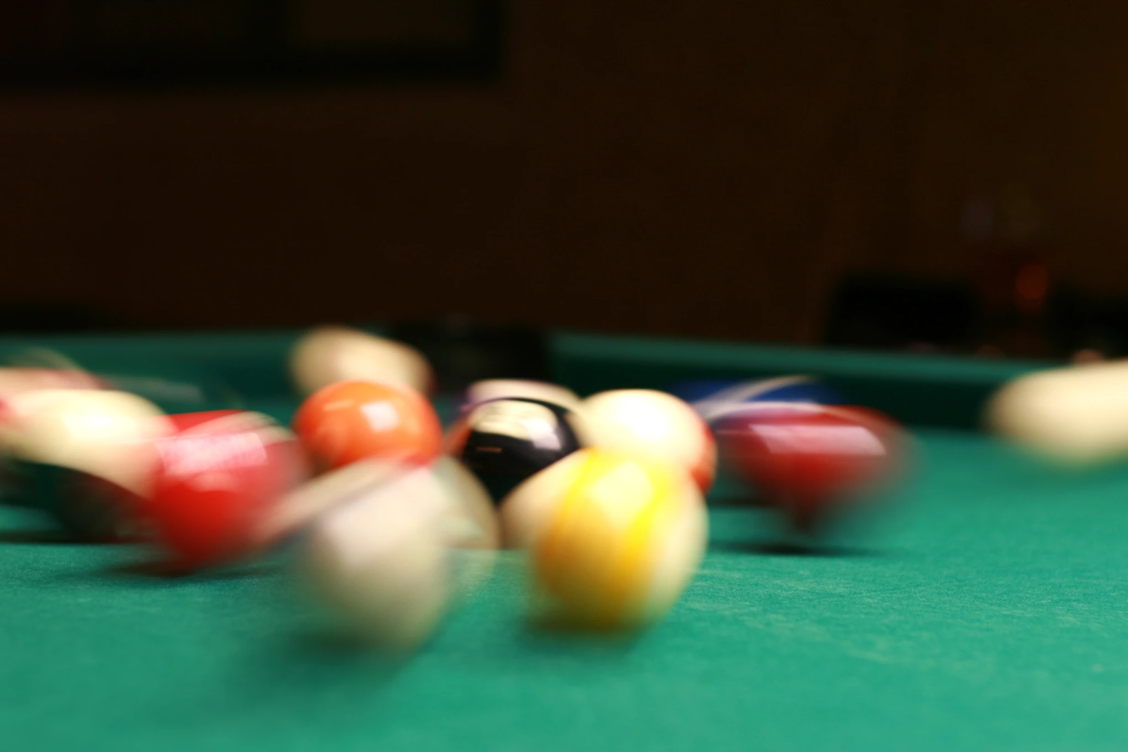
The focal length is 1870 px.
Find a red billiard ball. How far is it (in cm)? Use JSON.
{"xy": [812, 457], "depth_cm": 69.2}
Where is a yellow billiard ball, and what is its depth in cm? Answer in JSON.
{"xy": [609, 537], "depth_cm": 57.6}
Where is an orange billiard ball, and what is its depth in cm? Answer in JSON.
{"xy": [367, 425], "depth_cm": 72.7}
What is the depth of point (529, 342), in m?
1.038
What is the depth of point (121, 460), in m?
0.670
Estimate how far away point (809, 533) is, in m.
0.703
